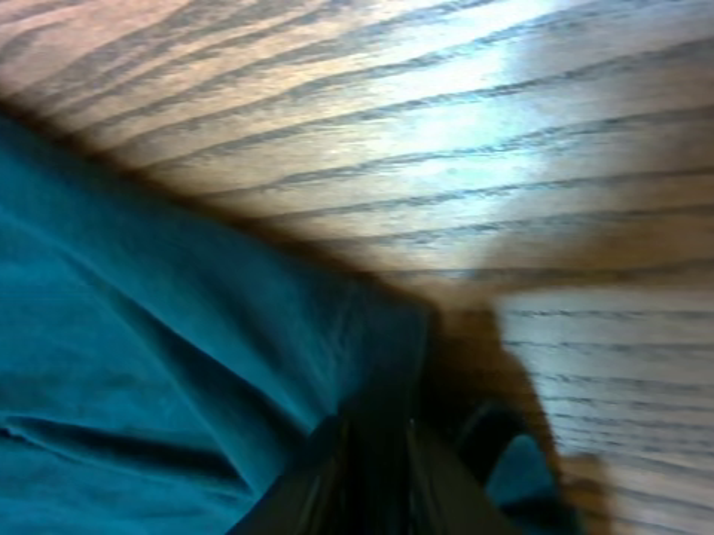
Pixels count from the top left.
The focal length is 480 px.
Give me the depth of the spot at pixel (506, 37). The depth is 9.4 cm.
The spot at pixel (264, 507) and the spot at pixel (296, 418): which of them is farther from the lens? Farther: the spot at pixel (296, 418)
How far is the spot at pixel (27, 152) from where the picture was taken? I'd say 15.6 cm.
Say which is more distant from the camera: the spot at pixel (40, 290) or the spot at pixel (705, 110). The spot at pixel (40, 290), by depth.
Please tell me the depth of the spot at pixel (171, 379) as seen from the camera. I'd estimate 16.0 cm.
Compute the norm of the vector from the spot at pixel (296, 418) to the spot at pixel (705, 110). My estimate is 12.4 cm.
